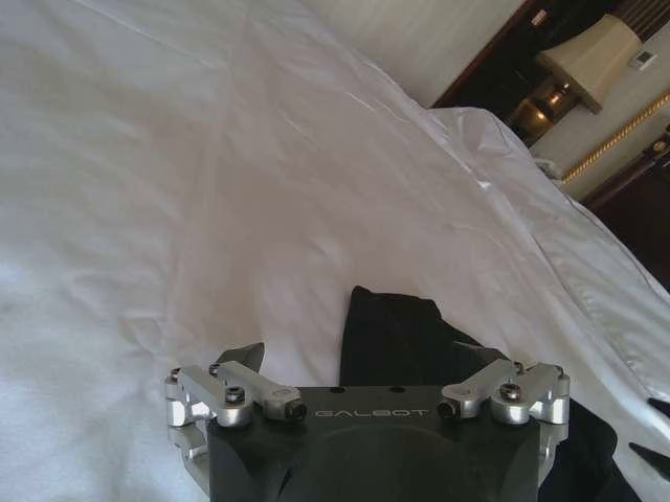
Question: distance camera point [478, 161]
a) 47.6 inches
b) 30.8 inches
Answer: a) 47.6 inches

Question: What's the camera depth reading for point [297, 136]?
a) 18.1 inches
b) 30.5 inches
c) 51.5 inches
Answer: a) 18.1 inches

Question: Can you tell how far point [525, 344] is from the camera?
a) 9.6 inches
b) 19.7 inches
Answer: b) 19.7 inches

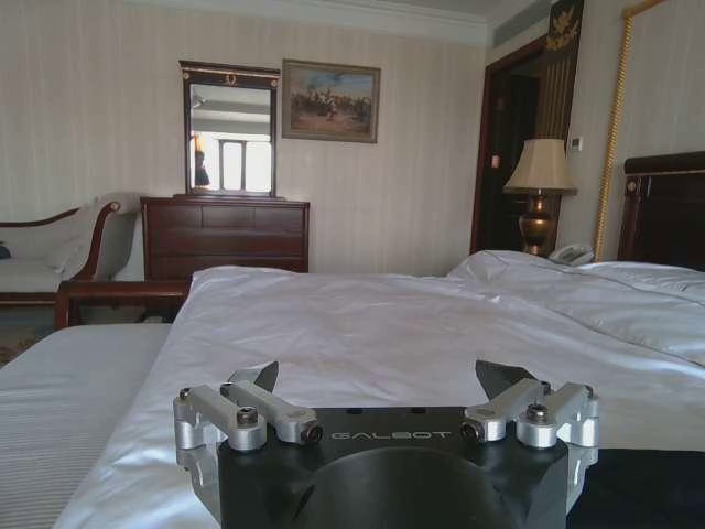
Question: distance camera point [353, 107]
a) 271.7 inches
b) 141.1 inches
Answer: b) 141.1 inches

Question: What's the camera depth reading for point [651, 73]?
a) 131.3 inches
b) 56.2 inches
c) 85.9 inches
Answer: c) 85.9 inches

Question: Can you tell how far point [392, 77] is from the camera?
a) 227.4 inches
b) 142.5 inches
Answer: b) 142.5 inches

